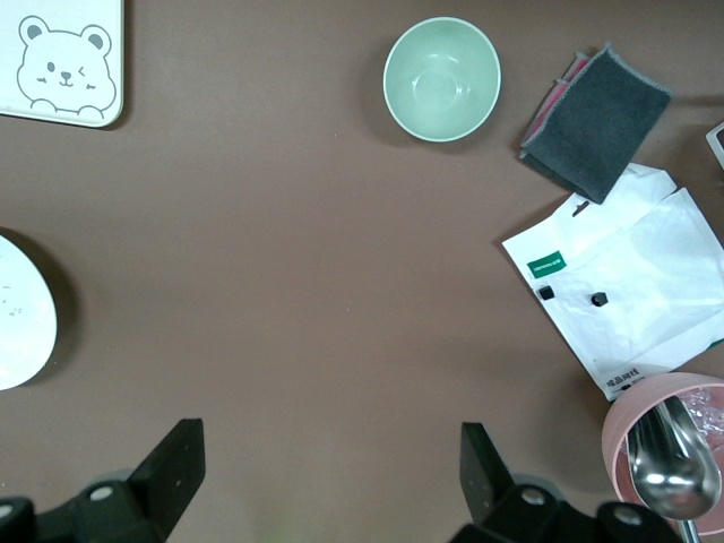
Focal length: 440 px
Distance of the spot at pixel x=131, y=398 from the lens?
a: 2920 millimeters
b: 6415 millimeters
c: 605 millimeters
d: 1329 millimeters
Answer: c
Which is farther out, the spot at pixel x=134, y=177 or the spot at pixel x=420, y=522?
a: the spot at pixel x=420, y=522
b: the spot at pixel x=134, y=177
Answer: a
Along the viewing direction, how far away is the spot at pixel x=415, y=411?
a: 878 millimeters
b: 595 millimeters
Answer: b
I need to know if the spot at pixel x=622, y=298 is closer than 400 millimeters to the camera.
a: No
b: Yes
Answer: a
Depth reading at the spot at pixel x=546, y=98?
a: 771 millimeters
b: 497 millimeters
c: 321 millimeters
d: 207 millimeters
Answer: b
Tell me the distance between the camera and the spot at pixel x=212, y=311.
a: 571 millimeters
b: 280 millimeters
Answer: a
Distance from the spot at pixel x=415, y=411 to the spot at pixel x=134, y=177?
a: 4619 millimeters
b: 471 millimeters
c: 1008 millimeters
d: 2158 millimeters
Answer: b
